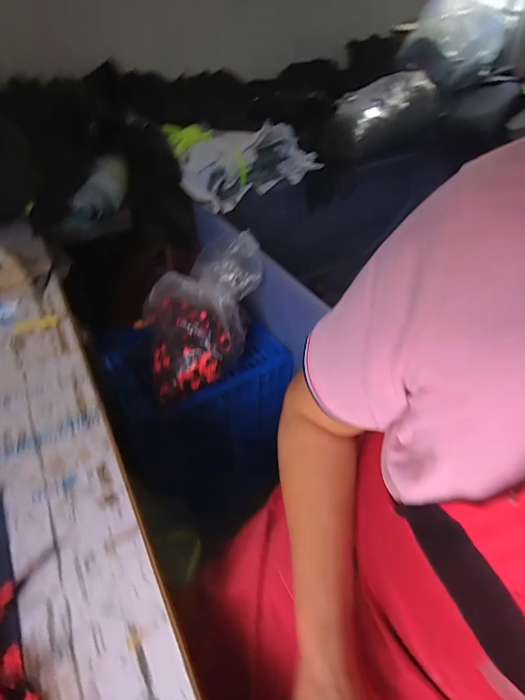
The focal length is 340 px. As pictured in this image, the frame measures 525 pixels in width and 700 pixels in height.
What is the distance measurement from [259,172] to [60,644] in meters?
1.156

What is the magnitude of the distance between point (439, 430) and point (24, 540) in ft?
1.436

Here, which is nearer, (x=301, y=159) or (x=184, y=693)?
(x=184, y=693)

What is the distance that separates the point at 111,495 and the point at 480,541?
387mm

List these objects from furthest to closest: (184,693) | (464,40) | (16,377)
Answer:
(464,40)
(16,377)
(184,693)

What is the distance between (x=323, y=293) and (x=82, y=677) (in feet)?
4.947

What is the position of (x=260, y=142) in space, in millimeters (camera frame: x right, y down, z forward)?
(-5, -639, 1054)

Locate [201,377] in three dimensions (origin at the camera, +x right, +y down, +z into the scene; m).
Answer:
(-0.128, 0.058, 0.716)

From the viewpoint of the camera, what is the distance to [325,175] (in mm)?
1210

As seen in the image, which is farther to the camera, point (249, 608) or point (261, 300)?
point (261, 300)

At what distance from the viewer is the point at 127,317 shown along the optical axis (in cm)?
123.4

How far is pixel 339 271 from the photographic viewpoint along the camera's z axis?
1596mm

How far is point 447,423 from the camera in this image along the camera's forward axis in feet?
0.593

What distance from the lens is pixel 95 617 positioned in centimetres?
33.3

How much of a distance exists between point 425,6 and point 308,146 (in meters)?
1.355

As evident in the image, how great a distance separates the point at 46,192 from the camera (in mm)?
883

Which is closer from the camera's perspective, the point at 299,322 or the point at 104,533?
the point at 104,533

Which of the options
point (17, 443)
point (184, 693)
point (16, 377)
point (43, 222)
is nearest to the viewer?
point (184, 693)

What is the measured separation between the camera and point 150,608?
0.336 metres

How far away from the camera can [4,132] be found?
775mm

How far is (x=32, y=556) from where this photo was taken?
0.366m

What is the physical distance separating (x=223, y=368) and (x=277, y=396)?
19.0 cm

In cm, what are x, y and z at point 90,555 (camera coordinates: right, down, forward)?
(-18.6, 22.3, 37.1)
